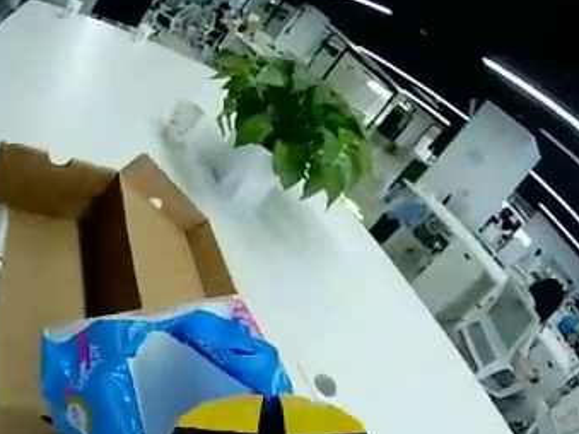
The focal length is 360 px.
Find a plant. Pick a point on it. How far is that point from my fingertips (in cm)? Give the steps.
Where the fingertips would meet: at (303, 373), depth ≈ 12.8 cm
Plant: at (280, 110), depth ≈ 63.0 cm
Forward = object depth - fingertip depth = 63.0 - 12.8 = 50.2 cm
Right of the fingertips ≈ 0.3 cm
Down from the fingertips ≈ -26.5 cm
Distance = √(forward² + right² + down²) = √(50.2² + 0.3² + (-26.5)²) = 56.8 cm
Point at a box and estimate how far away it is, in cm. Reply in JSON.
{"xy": [103, 240], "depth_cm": 36.8}
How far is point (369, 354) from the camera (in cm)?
59.6
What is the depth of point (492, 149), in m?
4.813
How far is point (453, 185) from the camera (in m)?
5.116
